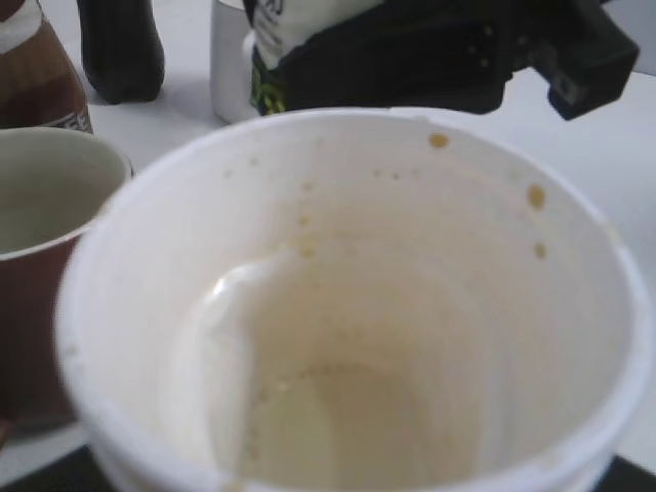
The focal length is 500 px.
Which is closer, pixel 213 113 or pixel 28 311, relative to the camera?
pixel 28 311

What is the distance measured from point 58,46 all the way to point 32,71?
0.02 m

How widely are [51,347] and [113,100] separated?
28.3cm

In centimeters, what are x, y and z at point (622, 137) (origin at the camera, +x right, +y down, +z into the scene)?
(25.0, -7.8, 43.3)

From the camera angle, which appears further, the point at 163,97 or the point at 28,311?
the point at 163,97

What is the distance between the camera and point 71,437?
0.19 m

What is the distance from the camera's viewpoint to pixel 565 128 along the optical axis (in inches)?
17.14

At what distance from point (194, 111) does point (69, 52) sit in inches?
6.11

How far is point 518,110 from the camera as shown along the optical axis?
17.95 inches

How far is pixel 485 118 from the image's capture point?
440 millimetres

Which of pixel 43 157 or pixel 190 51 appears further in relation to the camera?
pixel 190 51

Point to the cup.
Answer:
[337,308]

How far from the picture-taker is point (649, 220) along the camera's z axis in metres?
0.34

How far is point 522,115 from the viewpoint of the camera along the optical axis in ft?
1.47

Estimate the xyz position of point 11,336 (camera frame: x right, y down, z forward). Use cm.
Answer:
(-9.7, 3.3, 15.6)

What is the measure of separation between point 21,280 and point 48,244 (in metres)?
0.01

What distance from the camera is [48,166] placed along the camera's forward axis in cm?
20.4

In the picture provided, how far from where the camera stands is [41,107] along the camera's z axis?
0.790 ft
